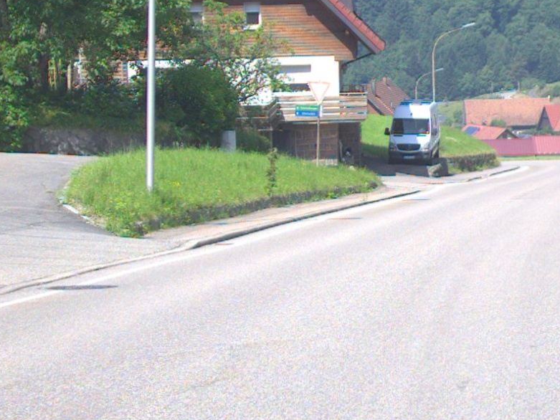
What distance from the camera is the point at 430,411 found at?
47.2 feet

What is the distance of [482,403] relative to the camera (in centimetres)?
1486

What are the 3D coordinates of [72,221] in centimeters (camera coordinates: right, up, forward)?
(-346, -18, 4105)

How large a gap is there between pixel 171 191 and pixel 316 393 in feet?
98.7

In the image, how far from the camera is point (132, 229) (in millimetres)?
41327

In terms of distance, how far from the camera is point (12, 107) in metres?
79.2

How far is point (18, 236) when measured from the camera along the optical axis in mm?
37590

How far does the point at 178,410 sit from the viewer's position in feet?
47.5

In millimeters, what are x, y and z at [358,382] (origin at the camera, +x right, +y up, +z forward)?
(519, -1135, 16264)

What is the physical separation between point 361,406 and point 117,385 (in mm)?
2035

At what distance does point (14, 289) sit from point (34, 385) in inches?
448

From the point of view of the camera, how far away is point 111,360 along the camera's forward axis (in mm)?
17774

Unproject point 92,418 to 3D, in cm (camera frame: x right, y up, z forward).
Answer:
(-107, -118, 1404)

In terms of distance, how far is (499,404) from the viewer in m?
14.9

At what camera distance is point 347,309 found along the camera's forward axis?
23.0 meters
